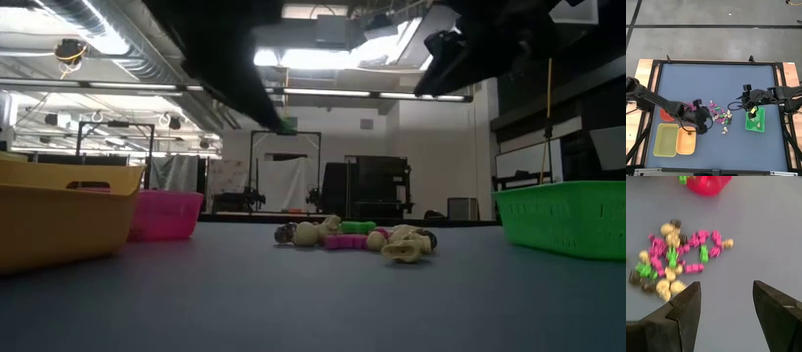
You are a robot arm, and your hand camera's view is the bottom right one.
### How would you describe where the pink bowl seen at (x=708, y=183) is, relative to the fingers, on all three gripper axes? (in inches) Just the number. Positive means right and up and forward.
(-0.7, 3.8, 11.3)

